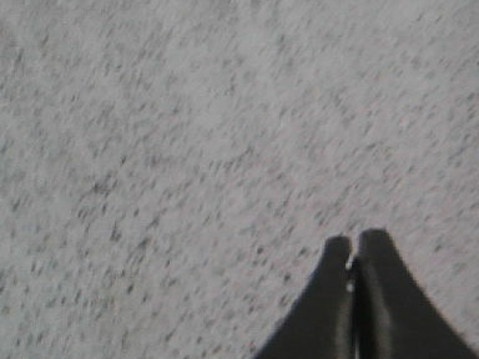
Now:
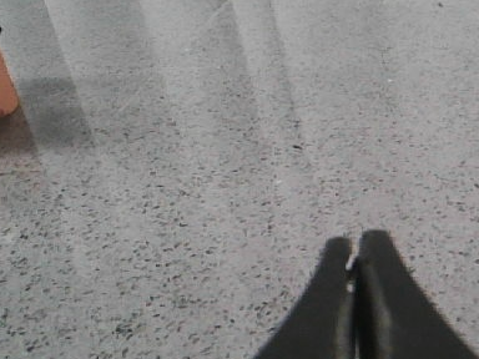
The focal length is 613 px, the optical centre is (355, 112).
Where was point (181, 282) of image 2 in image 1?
[151, 143]
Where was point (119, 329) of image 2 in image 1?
[97, 189]
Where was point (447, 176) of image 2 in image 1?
[404, 32]
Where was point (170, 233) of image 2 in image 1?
[135, 96]
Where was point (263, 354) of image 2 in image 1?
on the gripper
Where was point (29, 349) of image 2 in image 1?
[14, 210]
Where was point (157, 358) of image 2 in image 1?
[136, 214]
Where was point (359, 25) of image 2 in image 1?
out of view
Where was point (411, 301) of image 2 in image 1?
on the gripper
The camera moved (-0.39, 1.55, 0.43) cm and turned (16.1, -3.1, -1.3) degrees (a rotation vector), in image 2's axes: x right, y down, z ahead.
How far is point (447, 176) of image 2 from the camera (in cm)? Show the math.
Same point in image 1: (404, 32)
Lens distortion: small
With the camera's turn undone = (404, 32) rotated by (-16.1, 3.1, 1.3) degrees = (438, 207)
Disparity in y = 207 − 176 = 31 px
Pixels from centre = 207 − 112 = 95 px
Depth = (focal length × move down − pixels from centre × move ahead) ÷ disparity = (613 × 1.55 − 95 × 0.43) ÷ 31 = (950.15 − 40.85) ÷ 31 = 909.3 ÷ 31 = 29.3 cm
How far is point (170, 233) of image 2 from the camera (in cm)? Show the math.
Same point in image 1: (135, 96)
Lens distortion: small
With the camera's turn undone = (135, 96) rotated by (-16.1, 3.1, 1.3) degrees = (164, 266)
Disparity in y = 266 − 233 = 33 px
Pixels from centre = 266 − 112 = 154 px
Depth = (focal length × move down − pixels from centre × move ahead) ÷ disparity = (613 × 1.55 − 154 × 0.43) ÷ 33 = (950.15 − 66.22) ÷ 33 = 883.93 ÷ 33 = 26.8 cm
